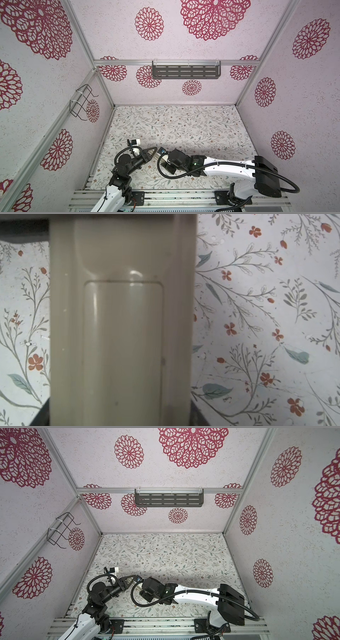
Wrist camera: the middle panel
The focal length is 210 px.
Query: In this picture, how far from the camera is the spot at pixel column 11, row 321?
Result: about 20.1 centimeters
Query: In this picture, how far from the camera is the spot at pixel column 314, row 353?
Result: about 29.1 centimeters
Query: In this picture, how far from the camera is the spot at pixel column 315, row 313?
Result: about 30.4 centimeters
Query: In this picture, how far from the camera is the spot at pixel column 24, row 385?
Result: about 19.5 centimeters
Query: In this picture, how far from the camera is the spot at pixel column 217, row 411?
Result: about 24.6 centimeters
